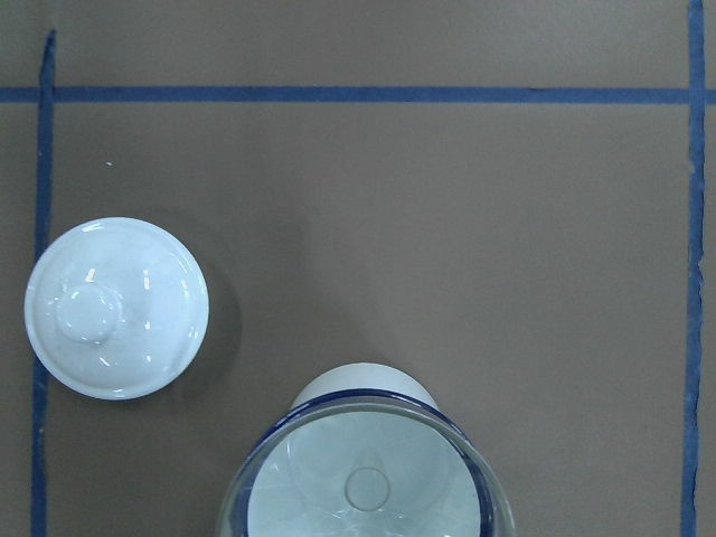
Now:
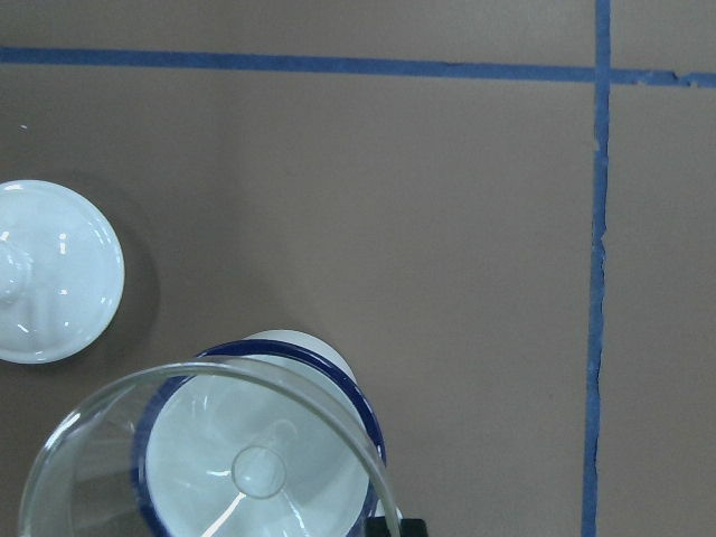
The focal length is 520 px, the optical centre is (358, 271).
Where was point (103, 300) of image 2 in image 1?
[190, 334]
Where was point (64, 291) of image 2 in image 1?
[148, 326]
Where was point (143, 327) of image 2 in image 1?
[227, 361]
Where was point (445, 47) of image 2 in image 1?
[531, 70]
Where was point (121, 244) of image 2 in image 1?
[204, 275]
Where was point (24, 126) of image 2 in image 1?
[108, 163]
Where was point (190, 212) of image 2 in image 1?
[272, 244]
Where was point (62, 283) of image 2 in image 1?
[149, 320]
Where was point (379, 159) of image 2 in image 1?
[464, 187]
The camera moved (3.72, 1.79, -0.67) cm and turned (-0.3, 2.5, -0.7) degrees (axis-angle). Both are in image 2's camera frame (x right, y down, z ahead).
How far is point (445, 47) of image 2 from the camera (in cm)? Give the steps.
Match in image 1: (531, 70)
Lens distortion: small
Corrected for the turn = (531, 70) rotated by (0.3, -2.5, 0.7) degrees = (509, 72)
Shift in x = 509 - 445 = 64 px
Pixels from centre = 509 - 358 = 151 px
Depth = (focal length · move right - pixels from centre · move ahead) / shift = (520 · 3.72 - 151 · (-0.67)) / 64 = (1934.4 - (-101.17)) / 64 = 2035.57 / 64 = 31.8 cm
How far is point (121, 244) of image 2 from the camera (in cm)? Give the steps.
Match in image 1: (204, 275)
Lens distortion: small
Corrected for the turn = (204, 275) rotated by (0.3, -2.5, 0.7) degrees = (179, 270)
Shift in x = 179 - 121 = 58 px
Pixels from centre = 179 - 358 = -179 px
Depth = (focal length · move right - pixels from centre · move ahead) / shift = (520 · 3.72 - (-179) · (-0.67)) / 58 = (1934.4 - 119.93) / 58 = 1814.47 / 58 = 31.3 cm
